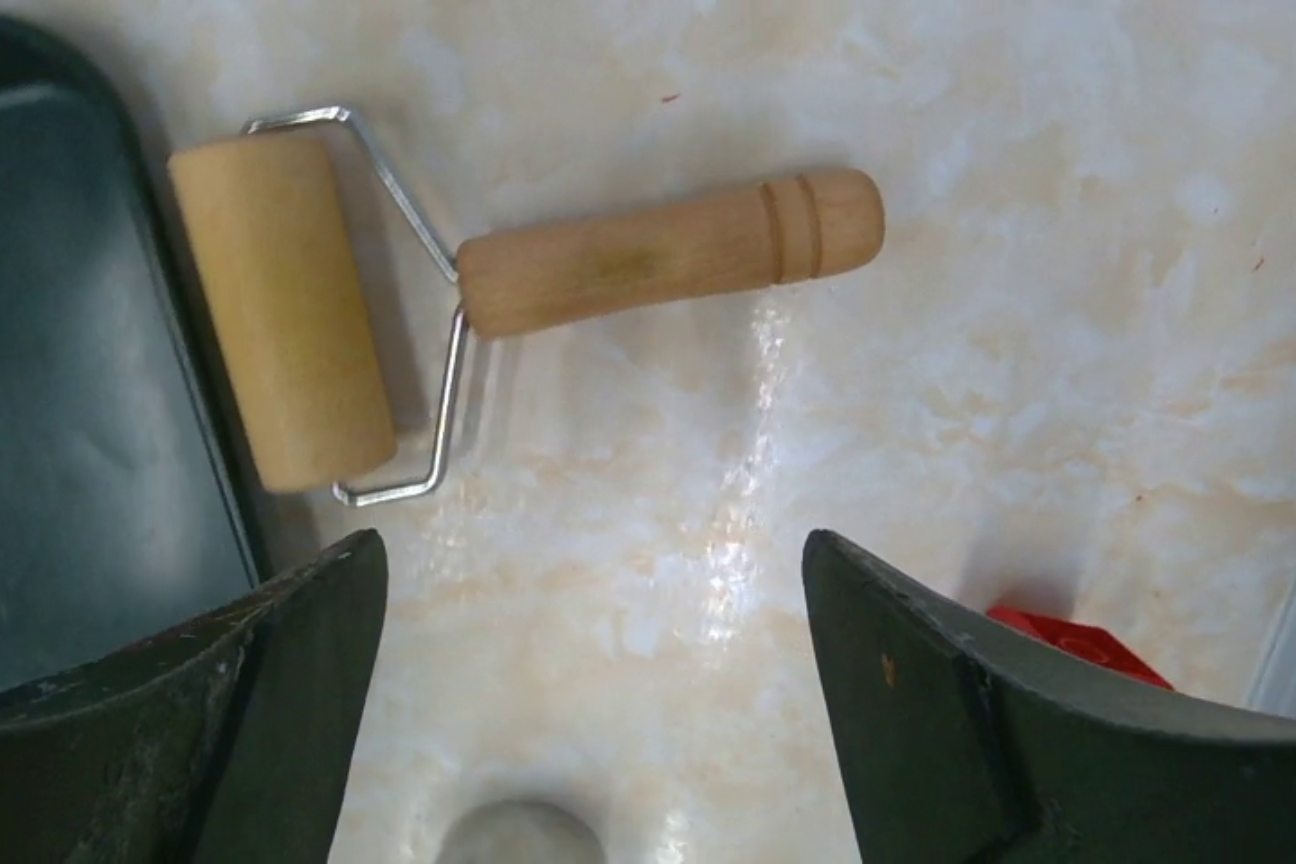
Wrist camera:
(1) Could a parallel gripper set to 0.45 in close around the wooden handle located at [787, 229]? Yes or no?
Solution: No.
